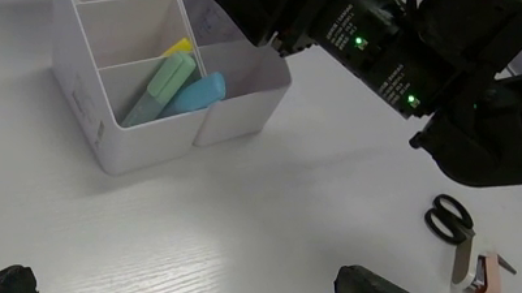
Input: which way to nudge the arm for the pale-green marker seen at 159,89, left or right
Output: left
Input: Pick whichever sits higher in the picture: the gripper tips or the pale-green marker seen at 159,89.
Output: the pale-green marker seen at 159,89
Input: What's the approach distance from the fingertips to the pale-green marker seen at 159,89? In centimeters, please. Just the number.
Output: 27.5
